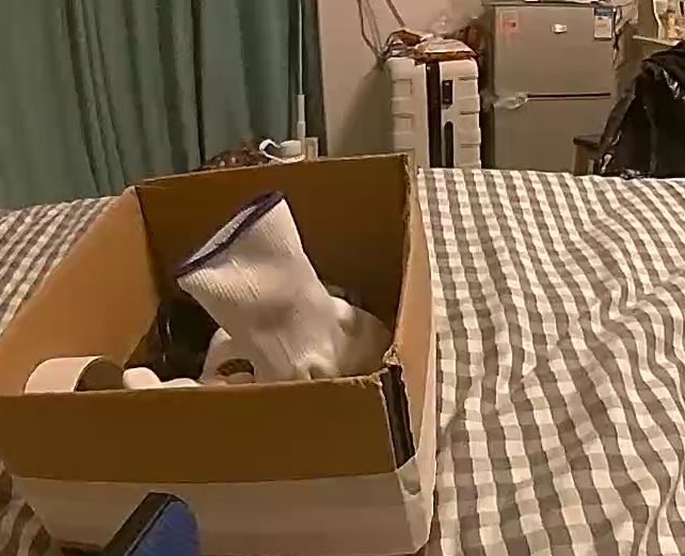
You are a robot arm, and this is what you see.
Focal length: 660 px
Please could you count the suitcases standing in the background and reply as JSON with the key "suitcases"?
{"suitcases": 1}
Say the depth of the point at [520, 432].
roughly 32.0 centimetres
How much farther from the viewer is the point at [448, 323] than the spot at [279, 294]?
roughly 12.2 centimetres
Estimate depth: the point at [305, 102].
roughly 234.0 centimetres
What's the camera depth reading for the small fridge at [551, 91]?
roughly 191.5 centimetres
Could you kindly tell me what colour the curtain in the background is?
Green or teal
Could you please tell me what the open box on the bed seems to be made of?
It seems to be made of cardboard.
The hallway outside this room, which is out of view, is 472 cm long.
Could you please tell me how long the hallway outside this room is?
472 cm
